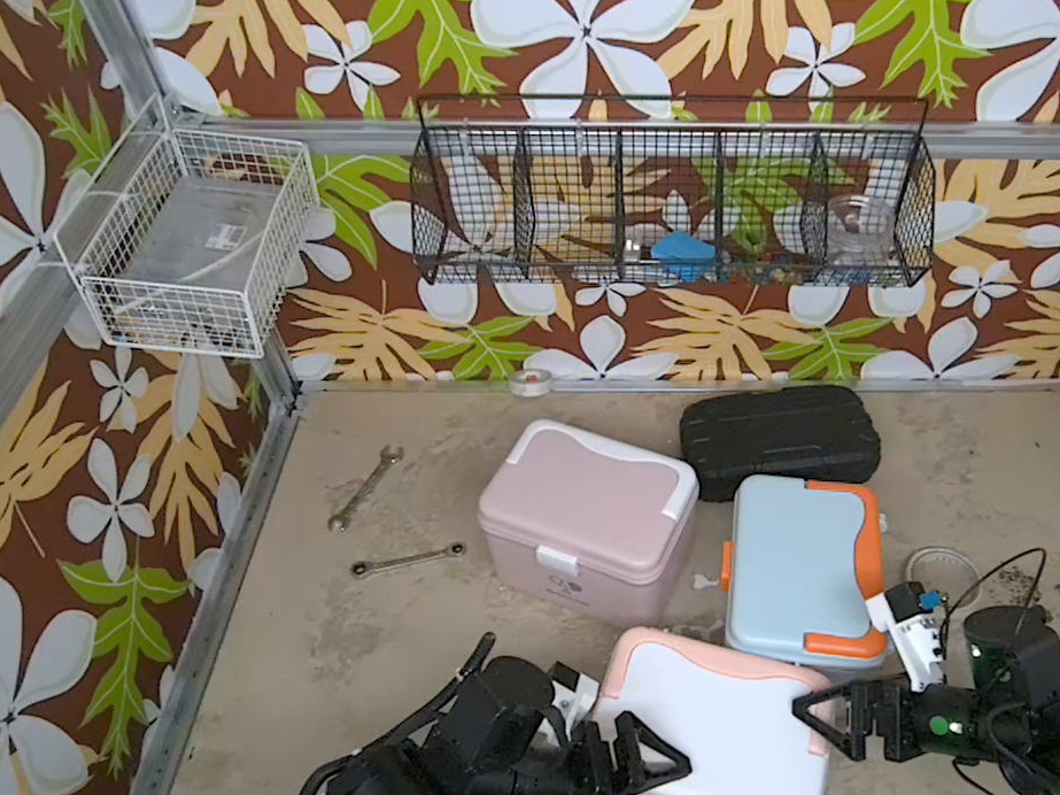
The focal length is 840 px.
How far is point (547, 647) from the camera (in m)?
0.973
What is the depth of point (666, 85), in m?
0.920
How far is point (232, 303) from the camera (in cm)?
78.0
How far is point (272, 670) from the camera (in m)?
0.977
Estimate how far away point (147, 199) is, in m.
0.879
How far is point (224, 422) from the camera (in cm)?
111.6
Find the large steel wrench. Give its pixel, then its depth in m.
(337, 522), 1.085 m
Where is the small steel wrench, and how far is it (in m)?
(360, 571), 1.032 m
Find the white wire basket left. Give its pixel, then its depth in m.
(192, 241), 0.872 m
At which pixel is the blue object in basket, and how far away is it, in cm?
(686, 256), 96.0 cm
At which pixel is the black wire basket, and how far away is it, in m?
(841, 190), 0.989 m
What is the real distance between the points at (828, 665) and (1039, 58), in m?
0.681
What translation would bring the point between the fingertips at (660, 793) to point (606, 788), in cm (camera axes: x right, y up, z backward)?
-4.4, 3.6, 8.6
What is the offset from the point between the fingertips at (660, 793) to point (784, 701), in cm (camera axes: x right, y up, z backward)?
11.4, 7.3, -2.7
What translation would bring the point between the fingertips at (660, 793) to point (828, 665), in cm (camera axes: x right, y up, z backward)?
16.3, 9.6, -6.9
